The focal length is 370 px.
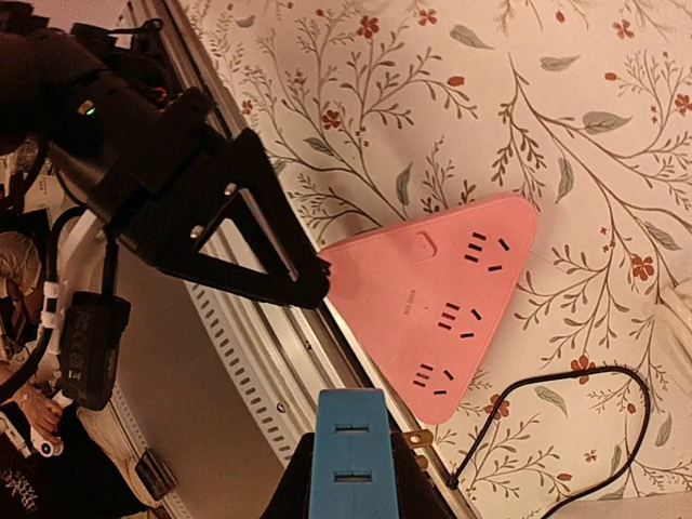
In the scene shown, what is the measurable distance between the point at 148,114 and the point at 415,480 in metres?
0.168

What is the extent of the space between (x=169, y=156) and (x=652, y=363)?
282 millimetres

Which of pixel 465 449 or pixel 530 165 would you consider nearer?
pixel 530 165

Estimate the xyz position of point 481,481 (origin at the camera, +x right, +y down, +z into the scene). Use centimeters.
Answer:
(10.2, 17.1, 23.4)

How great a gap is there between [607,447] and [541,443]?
4.9cm

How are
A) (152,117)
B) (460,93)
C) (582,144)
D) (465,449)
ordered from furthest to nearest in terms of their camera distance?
1. (465,449)
2. (460,93)
3. (582,144)
4. (152,117)

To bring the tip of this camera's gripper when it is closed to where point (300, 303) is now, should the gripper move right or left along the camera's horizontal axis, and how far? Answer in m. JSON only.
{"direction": "left", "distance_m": 0.024}

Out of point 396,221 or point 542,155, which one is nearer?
point 542,155

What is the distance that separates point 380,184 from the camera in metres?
0.250

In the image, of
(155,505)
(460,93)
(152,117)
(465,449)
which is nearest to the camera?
(152,117)

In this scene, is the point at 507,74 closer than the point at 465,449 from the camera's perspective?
Yes

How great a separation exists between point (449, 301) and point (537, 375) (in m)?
0.084

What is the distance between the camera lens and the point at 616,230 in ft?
0.578

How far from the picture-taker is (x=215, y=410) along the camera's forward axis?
379 mm

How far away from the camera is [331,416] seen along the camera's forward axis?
0.080 m

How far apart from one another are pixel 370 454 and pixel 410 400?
0.531 ft

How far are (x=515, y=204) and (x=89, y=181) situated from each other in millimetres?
207

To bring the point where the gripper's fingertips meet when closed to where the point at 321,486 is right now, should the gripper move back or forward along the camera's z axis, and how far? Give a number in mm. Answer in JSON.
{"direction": "back", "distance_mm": 31}

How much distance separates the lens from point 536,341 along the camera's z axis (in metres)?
0.208

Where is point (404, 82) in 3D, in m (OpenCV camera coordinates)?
(0.039, -0.119, 0.230)

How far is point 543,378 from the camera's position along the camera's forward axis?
20.7cm

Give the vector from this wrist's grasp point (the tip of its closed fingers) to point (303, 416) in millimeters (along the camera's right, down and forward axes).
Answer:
(-41, 90, 217)

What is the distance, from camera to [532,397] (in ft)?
0.694

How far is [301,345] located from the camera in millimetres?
302

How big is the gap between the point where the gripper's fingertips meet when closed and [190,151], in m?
0.120

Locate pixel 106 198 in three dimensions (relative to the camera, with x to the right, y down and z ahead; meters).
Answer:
(-0.093, -0.023, 0.120)

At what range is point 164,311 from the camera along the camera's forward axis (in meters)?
0.403
